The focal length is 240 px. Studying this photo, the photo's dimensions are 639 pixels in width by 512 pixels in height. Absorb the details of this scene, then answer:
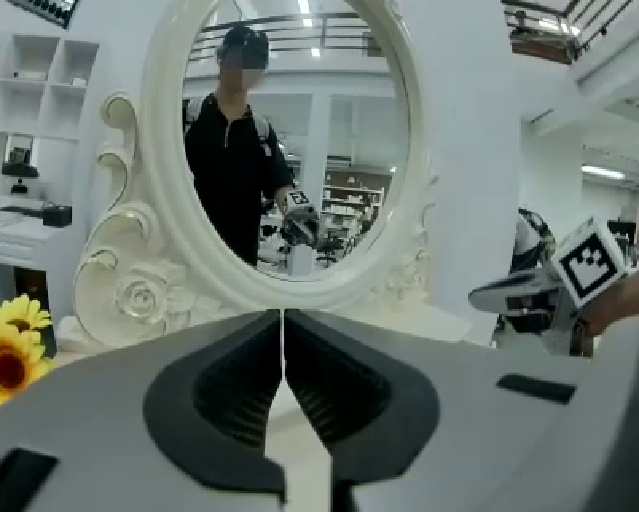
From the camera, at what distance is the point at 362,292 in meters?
0.45

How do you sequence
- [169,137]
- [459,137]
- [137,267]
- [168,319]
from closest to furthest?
[169,137] → [137,267] → [168,319] → [459,137]

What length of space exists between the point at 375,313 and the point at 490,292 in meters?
0.24

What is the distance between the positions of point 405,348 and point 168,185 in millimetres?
259

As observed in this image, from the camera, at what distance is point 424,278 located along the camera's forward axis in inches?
22.45

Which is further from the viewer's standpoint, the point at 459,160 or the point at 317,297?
the point at 459,160

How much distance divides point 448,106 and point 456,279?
551 millimetres

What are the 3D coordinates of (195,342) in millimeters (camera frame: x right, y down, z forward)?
(-44, 33, 82)

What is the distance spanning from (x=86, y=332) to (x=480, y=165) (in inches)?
39.09

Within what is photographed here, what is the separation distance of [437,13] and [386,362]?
1.12 metres

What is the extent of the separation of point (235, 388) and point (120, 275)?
24.3 cm

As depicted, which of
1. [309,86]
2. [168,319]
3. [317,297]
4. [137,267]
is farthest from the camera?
[309,86]

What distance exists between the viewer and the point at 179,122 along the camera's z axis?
0.682 feet

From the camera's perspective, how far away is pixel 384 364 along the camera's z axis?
7.6 centimetres

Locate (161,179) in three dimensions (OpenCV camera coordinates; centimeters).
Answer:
(-17.0, -7.7, 21.5)

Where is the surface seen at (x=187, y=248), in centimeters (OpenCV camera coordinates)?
(-15.2, -0.4, 25.4)

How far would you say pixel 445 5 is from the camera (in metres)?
0.57

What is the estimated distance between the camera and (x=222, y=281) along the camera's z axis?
29.2cm

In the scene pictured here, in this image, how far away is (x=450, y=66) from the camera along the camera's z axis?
61.8cm

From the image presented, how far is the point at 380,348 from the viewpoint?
0.280 feet

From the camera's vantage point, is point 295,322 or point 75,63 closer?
point 295,322

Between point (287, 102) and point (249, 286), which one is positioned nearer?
point (249, 286)

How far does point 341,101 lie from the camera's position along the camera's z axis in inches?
100.06
